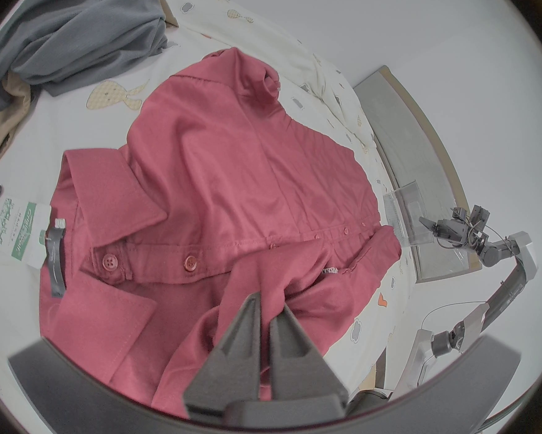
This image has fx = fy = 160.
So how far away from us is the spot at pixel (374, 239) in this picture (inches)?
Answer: It's roughly 13.0 inches from the lens.
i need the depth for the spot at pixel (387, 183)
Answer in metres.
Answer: The depth is 0.740 metres.
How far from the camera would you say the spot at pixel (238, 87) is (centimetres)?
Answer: Roughly 17.5 centimetres.
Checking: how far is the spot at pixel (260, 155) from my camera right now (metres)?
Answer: It's 0.186 metres away.
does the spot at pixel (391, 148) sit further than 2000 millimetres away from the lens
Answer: No.
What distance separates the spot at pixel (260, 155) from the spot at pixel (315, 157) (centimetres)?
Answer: ~16.1 centimetres
